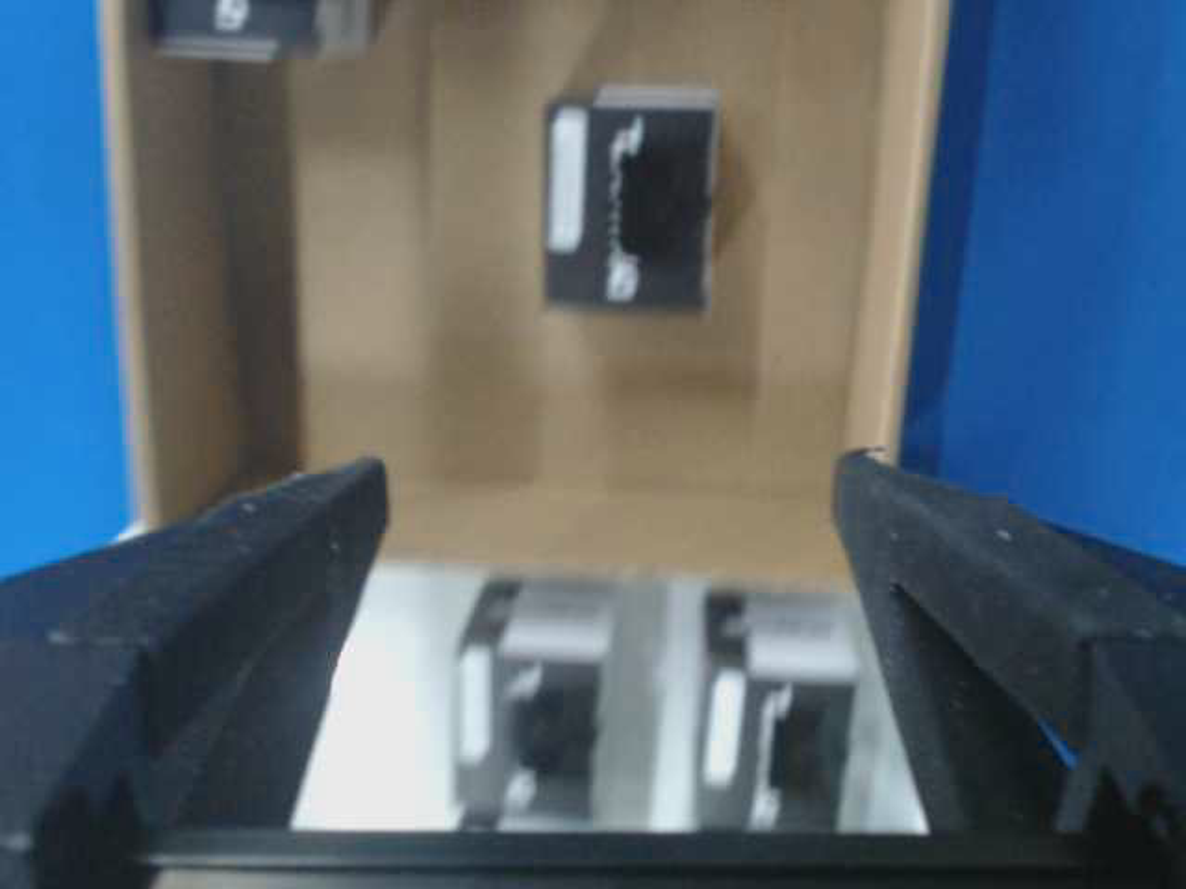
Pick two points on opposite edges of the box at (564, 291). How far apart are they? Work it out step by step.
Physical span: about 21.8 cm
Endpoints: (119, 291), (914, 291)
Span in pixels = 914 - 119 = 795 px
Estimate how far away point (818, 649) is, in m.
0.387
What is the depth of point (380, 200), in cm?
39.1
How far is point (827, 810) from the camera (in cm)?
39.0
